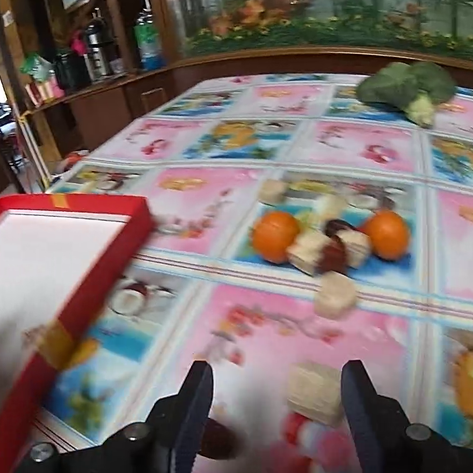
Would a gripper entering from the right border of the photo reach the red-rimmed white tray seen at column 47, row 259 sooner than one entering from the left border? no
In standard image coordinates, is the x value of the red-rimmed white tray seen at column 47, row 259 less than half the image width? yes
